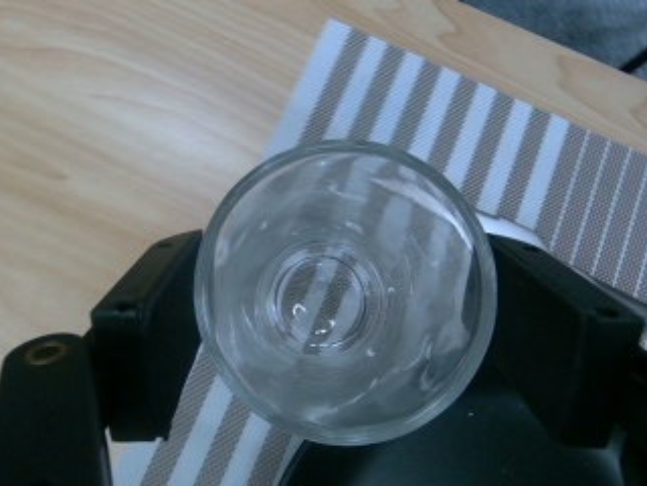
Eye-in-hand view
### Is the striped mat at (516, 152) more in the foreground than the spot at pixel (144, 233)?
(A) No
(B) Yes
(A)

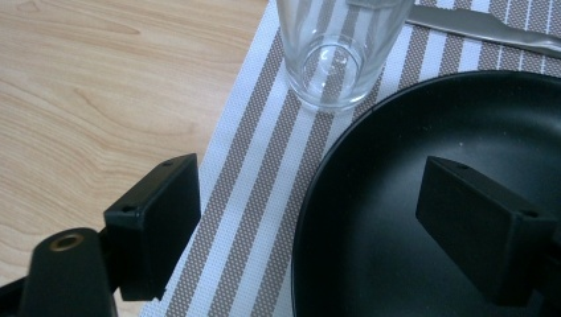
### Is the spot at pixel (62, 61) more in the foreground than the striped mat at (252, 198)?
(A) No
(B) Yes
(A)

